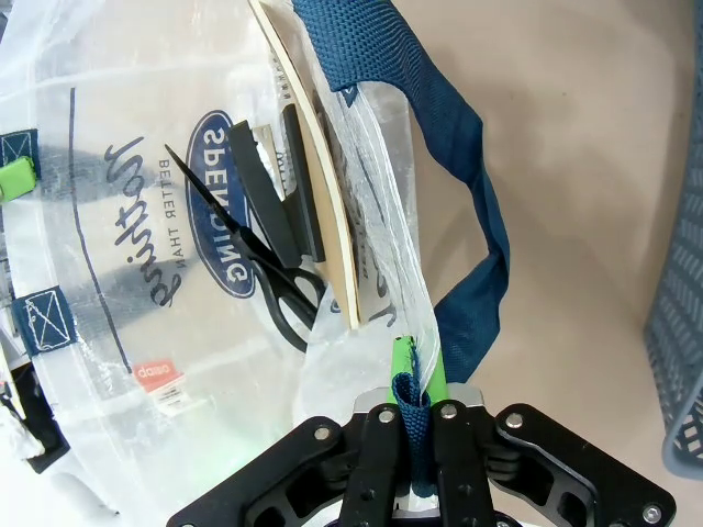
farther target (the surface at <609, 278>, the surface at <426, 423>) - the surface at <609, 278>
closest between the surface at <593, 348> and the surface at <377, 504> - the surface at <377, 504>
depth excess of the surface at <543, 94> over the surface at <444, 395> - 128 millimeters
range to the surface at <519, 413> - 96 millimeters
